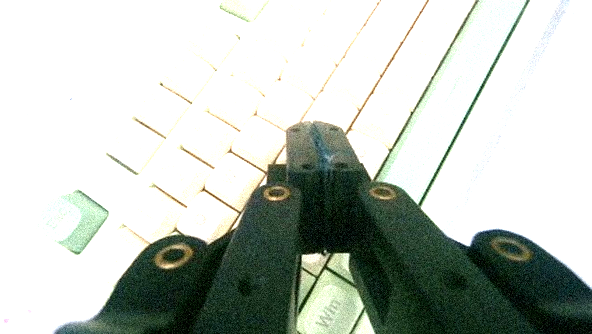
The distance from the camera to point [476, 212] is 128 millimetres.
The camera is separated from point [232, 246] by 60 millimetres.
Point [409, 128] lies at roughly 117 millimetres from the camera.
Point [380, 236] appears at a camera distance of 65 millimetres.
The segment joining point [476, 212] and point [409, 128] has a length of 49 millimetres.
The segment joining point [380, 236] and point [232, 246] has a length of 31 millimetres.
